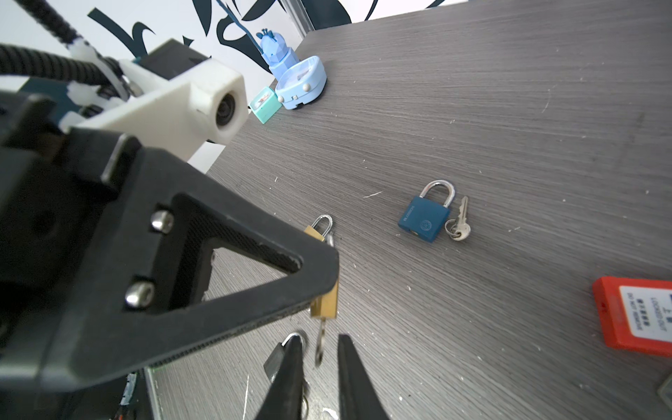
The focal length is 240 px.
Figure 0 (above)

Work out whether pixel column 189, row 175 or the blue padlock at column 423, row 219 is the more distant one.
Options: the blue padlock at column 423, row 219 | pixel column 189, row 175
the blue padlock at column 423, row 219
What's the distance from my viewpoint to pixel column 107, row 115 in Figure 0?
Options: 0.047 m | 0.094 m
0.094 m
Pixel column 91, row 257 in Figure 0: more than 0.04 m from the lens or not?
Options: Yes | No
Yes
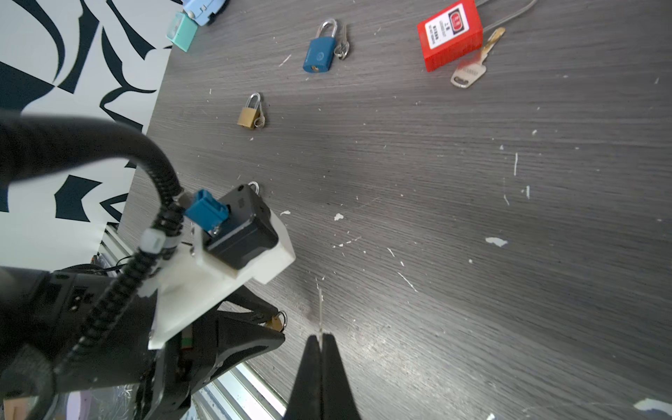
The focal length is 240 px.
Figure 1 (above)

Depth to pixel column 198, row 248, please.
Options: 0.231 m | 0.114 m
0.114 m
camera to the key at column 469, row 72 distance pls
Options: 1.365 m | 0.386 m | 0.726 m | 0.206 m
0.206 m
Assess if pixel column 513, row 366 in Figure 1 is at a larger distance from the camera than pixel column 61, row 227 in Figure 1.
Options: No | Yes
No
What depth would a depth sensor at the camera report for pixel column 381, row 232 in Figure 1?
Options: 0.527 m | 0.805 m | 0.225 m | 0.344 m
0.225 m
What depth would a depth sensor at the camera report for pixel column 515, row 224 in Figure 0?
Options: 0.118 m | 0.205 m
0.205 m
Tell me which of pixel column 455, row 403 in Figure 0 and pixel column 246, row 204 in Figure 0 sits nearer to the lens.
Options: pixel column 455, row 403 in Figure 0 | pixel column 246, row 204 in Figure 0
pixel column 246, row 204 in Figure 0
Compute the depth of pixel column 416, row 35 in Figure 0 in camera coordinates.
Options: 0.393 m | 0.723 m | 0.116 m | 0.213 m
0.393 m
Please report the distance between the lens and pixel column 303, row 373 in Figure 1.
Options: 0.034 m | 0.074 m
0.074 m
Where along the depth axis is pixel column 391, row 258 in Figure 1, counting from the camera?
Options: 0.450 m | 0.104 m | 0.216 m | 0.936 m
0.216 m
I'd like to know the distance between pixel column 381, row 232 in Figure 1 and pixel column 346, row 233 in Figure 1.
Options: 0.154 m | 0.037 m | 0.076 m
0.037 m
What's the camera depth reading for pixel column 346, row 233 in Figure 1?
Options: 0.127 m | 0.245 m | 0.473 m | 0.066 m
0.245 m
